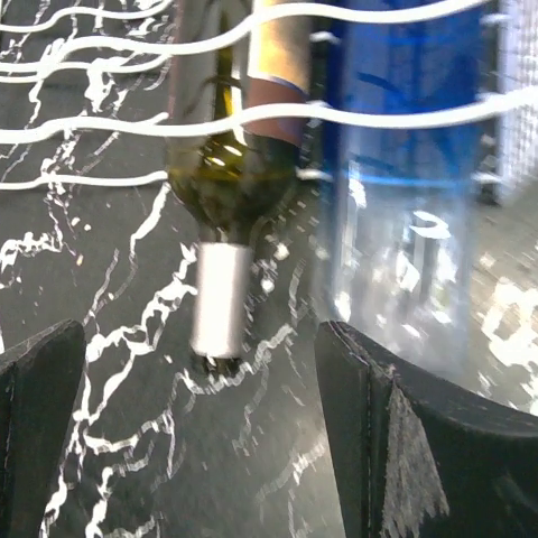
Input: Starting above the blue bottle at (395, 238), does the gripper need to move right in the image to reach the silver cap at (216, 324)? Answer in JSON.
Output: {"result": "no"}
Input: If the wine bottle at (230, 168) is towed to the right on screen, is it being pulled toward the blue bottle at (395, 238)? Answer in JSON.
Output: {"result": "yes"}
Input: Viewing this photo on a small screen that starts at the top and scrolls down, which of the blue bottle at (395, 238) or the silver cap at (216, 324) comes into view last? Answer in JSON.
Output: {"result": "the silver cap"}
